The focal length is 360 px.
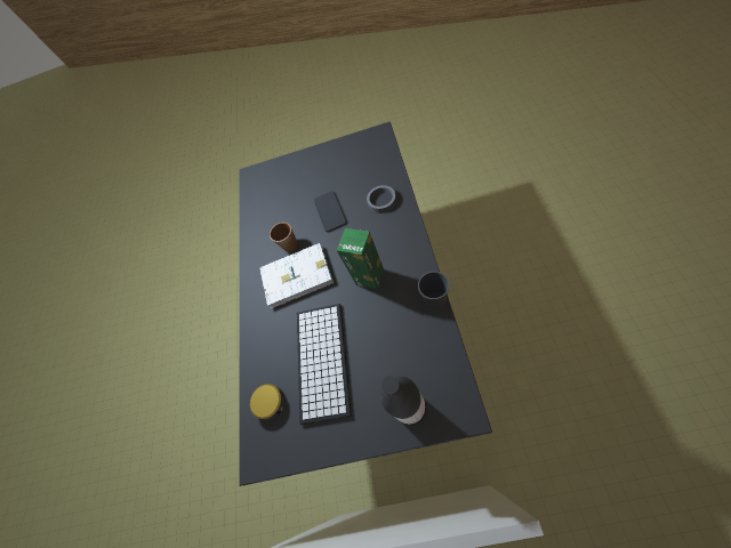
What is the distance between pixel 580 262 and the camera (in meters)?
1.78

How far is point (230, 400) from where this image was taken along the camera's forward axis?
6.098 ft

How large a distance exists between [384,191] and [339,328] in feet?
1.58

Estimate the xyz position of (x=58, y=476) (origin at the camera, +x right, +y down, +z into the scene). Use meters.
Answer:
(-1.618, 1.070, 1.876)

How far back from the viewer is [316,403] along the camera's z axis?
2.912 feet

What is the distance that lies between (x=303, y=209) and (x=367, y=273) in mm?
420

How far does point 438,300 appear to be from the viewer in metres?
0.88

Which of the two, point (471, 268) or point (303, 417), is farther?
point (471, 268)

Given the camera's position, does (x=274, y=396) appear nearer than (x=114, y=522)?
Yes

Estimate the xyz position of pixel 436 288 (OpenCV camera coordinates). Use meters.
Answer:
(0.191, 0.038, 0.954)

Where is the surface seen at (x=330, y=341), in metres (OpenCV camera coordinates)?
(-0.094, 0.183, 0.955)

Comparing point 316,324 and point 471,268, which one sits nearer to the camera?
point 316,324

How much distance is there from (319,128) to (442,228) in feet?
4.36

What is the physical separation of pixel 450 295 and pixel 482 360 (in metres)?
0.36

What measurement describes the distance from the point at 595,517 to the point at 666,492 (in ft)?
0.90

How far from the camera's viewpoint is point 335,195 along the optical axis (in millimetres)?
1203

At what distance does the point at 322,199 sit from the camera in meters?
1.21

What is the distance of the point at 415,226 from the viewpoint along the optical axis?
3.556 feet

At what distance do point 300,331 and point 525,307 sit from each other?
1221 millimetres

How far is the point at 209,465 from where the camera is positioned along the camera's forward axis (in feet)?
5.67

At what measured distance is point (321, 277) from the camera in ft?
3.42
